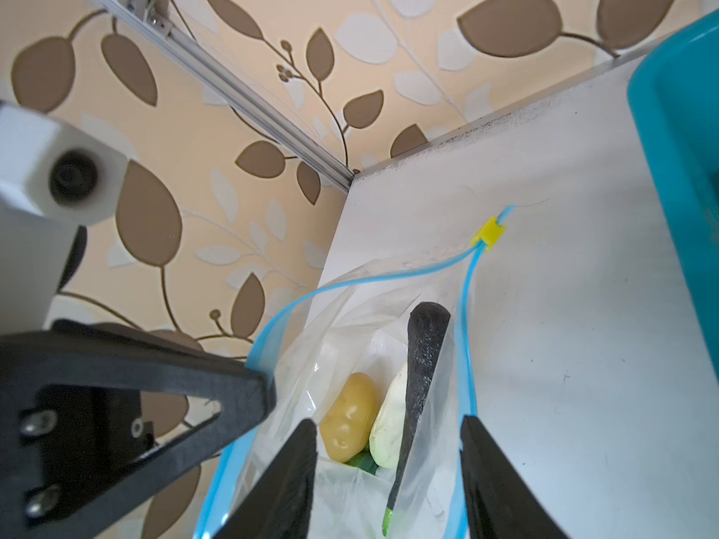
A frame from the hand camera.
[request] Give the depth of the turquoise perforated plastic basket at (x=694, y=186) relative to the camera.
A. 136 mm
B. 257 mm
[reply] A.
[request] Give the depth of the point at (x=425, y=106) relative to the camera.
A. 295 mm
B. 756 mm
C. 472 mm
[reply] C.
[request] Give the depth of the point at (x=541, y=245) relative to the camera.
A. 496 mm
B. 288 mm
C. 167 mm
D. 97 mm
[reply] B.
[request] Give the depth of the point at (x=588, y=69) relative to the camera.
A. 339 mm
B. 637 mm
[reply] A.
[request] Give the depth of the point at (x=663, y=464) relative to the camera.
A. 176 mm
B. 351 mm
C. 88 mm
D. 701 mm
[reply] A.
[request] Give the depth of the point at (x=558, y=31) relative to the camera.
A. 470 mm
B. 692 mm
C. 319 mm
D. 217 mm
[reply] C.
